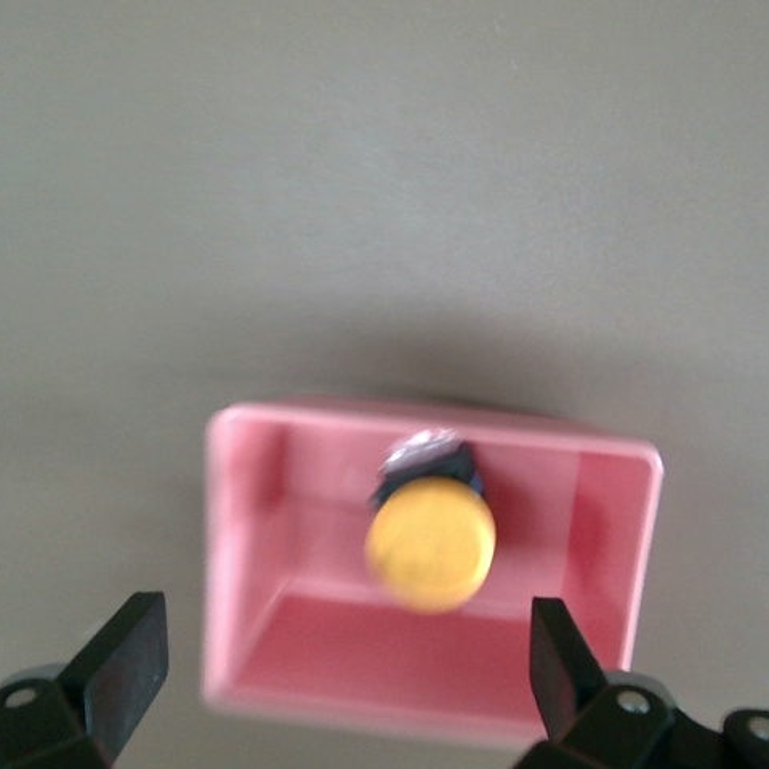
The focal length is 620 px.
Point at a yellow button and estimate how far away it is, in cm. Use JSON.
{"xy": [431, 532], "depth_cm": 19.4}
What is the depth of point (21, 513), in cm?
29.2
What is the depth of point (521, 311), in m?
0.26
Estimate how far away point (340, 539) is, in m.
0.28
